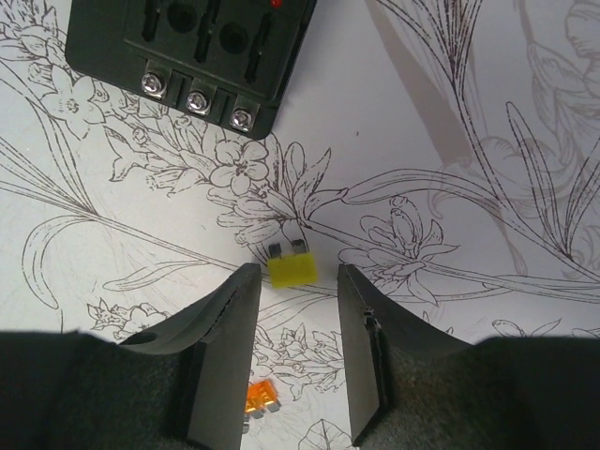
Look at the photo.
Question: Please estimate how far the orange fuse at (261, 398) lies from the yellow fuse at (292, 270). Use a full sentence.
Answer: As the crow flies, the orange fuse at (261, 398) to the yellow fuse at (292, 270) is 2.9in.

Question: Identify whichever of pixel (209, 88) and pixel (81, 231) lies farther from the camera. Use a full sentence.
Answer: Comparing pixel (209, 88) with pixel (81, 231), the object at greater depth is pixel (81, 231).

Question: Tell me whether the orange fuse at (261, 398) is closer to the camera than the yellow fuse at (292, 270).
Answer: No

Question: distance from pixel (81, 231) to pixel (507, 141)? Use a full sentence.
Answer: Pixel (507, 141) lies at a distance from pixel (81, 231) of about 6.6in.

Question: In this image, is pixel (327, 140) over 10in away from the camera?
Answer: No

Question: Length of the straight line joining pixel (243, 141) and pixel (339, 219)? Use a full sentence.
Answer: Taking depth into account, pixel (243, 141) and pixel (339, 219) are 1.9in apart.

